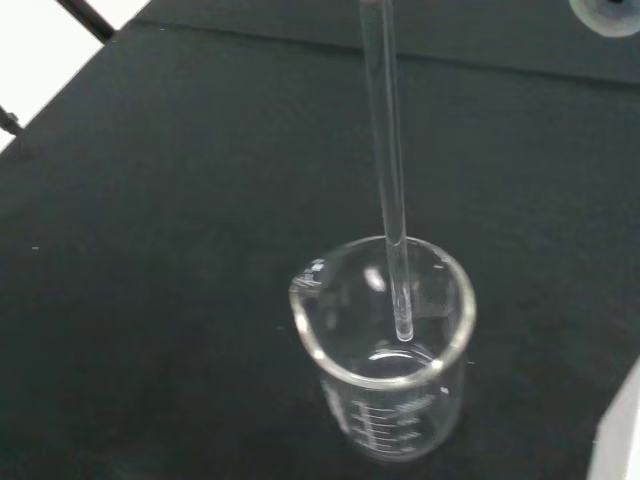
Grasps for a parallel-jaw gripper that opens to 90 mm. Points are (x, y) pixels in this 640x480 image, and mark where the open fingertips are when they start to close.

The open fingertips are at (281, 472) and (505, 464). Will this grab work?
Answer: No

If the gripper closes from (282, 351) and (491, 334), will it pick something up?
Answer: Yes

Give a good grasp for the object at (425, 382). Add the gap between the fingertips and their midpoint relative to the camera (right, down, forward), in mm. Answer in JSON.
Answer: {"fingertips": [[281, 357], [492, 323]], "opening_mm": 90, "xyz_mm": [26, 42, 259]}

